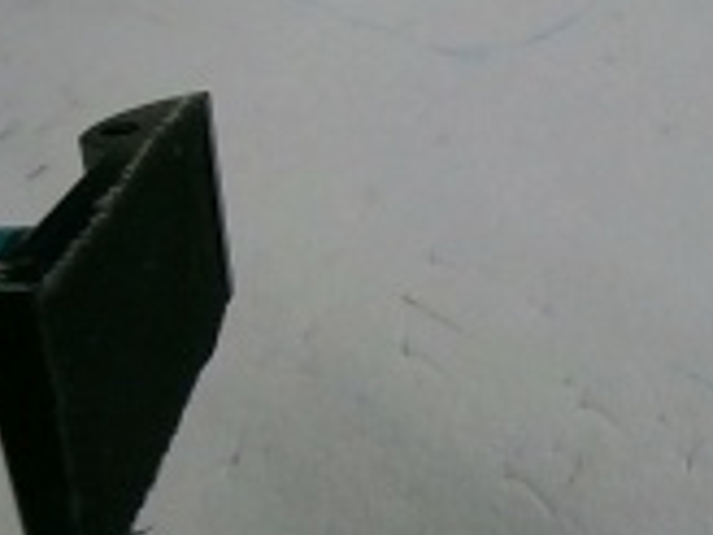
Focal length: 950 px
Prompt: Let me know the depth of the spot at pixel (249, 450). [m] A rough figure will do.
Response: roughly 0.17 m

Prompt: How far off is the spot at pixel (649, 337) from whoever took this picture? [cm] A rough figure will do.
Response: roughly 17 cm

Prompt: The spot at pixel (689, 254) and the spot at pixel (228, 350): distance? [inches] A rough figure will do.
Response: roughly 4 in

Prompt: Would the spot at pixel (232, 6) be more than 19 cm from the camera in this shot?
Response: yes

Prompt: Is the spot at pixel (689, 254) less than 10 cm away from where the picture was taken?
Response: no

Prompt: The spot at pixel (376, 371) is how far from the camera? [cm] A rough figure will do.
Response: roughly 17 cm

